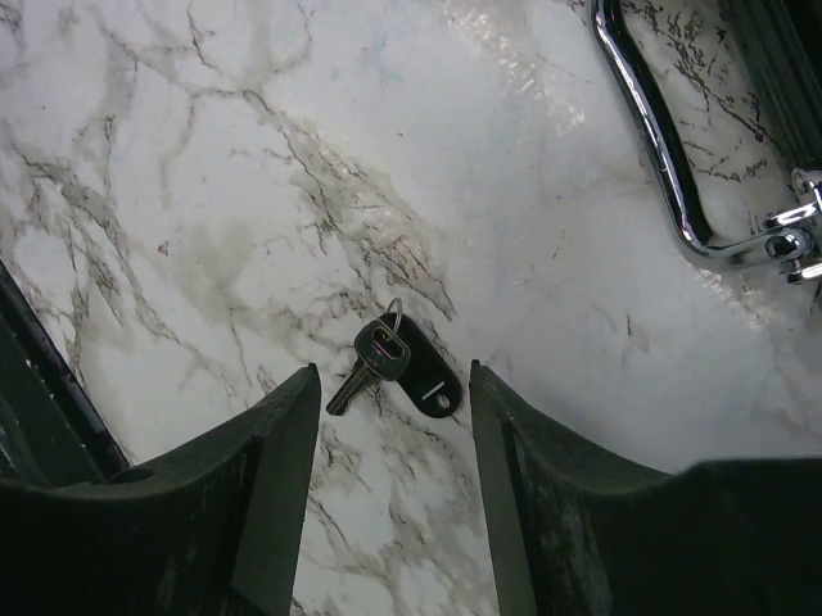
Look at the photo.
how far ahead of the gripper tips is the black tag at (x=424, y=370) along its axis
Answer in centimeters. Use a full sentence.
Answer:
The forward distance from the fingertips along the gripper's axis to the black tag at (x=424, y=370) is 3.2 centimeters.
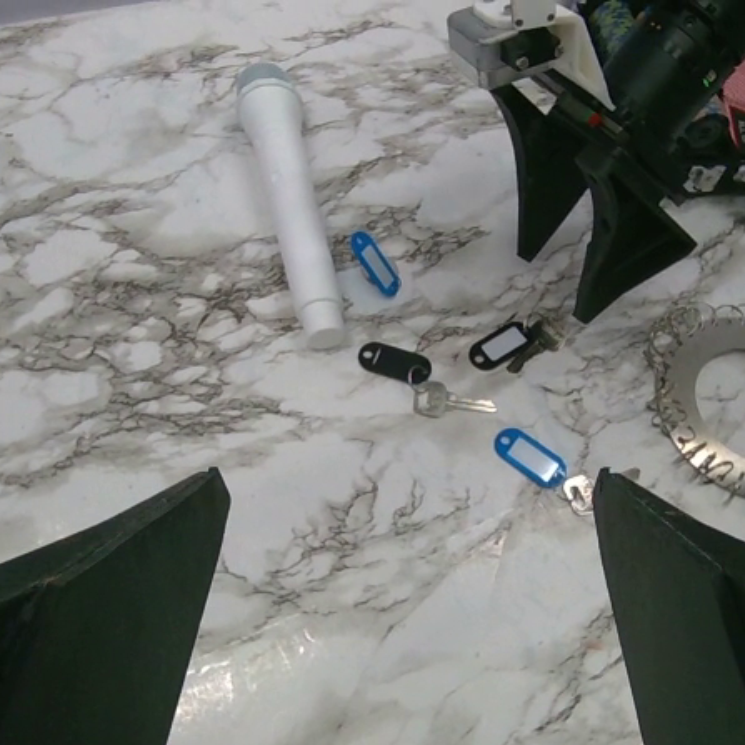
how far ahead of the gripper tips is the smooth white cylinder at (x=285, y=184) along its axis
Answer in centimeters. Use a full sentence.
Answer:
The forward distance from the fingertips along the gripper's axis to the smooth white cylinder at (x=285, y=184) is 31.9 centimeters.
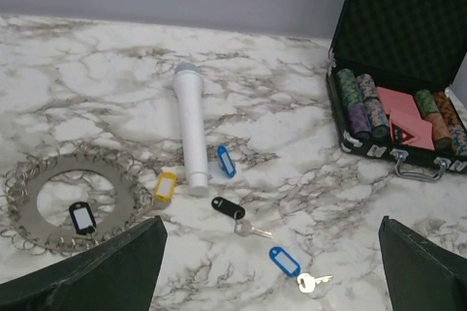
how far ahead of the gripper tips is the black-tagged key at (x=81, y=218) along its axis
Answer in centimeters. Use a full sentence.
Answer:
The forward distance from the fingertips along the gripper's axis to the black-tagged key at (x=81, y=218) is 16.7 centimeters.
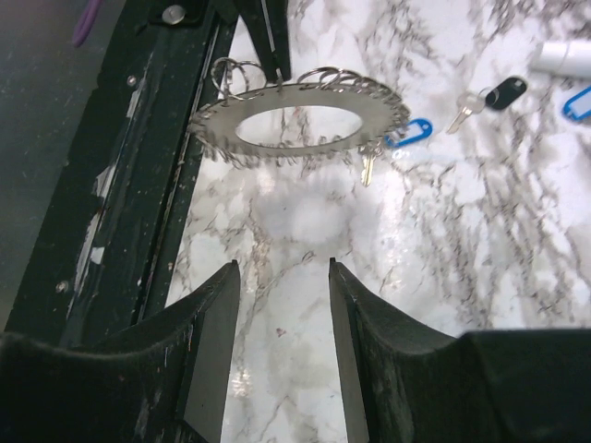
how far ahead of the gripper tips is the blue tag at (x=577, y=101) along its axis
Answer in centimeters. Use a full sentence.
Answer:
The forward distance from the fingertips along the gripper's axis to the blue tag at (x=577, y=101) is 21.4 centimeters.
